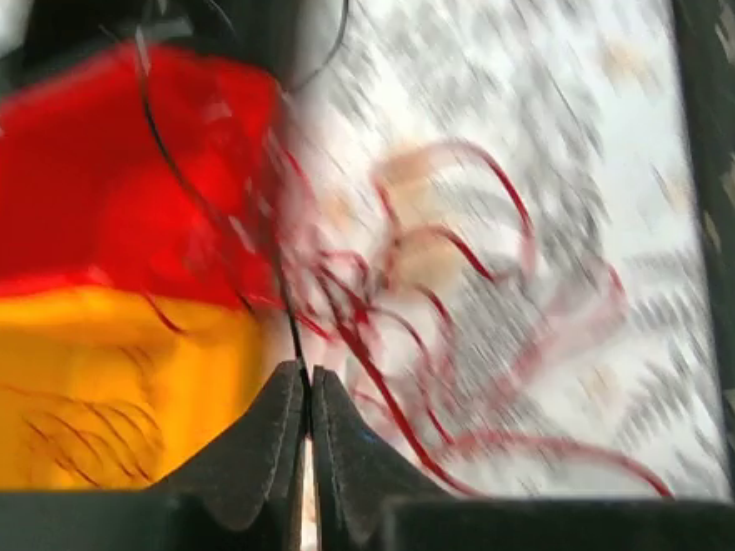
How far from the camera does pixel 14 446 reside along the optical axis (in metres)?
0.354

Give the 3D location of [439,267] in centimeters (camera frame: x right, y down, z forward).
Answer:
(3.0, -0.3, 28.2)

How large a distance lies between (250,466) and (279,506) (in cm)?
1.6

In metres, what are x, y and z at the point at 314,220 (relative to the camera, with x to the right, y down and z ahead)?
(-0.027, -0.027, 0.324)

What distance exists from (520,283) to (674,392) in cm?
6.7

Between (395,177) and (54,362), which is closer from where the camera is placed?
(395,177)

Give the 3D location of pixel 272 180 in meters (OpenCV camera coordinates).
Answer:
(-0.048, -0.047, 0.327)

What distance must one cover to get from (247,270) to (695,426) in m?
0.190

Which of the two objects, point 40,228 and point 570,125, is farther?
point 40,228

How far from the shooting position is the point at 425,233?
29.0cm

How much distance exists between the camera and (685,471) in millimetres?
216

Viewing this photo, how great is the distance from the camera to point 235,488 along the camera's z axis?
0.252ft

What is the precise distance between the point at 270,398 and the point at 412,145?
0.688 ft

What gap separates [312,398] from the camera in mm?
120

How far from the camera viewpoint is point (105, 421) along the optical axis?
14.02 inches

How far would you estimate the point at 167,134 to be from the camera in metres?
0.369

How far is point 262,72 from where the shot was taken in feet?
1.064

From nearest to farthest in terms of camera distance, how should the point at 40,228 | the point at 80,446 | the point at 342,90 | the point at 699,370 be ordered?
the point at 699,370
the point at 342,90
the point at 80,446
the point at 40,228

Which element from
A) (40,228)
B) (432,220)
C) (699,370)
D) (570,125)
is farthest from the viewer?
(40,228)

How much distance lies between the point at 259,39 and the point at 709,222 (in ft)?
0.720

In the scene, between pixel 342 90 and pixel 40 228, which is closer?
pixel 342 90

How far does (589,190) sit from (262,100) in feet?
0.525

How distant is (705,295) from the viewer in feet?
0.751
